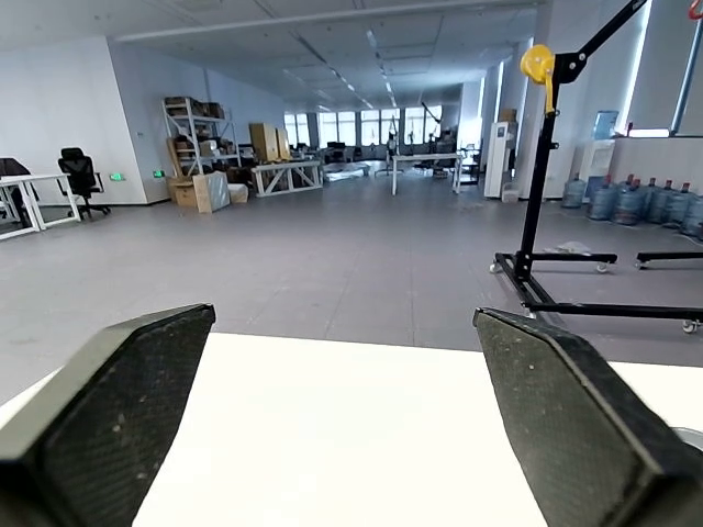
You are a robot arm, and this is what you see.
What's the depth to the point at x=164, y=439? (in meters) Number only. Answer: 0.072
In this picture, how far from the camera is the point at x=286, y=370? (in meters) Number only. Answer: 0.410
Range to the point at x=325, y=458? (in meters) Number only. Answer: 0.298
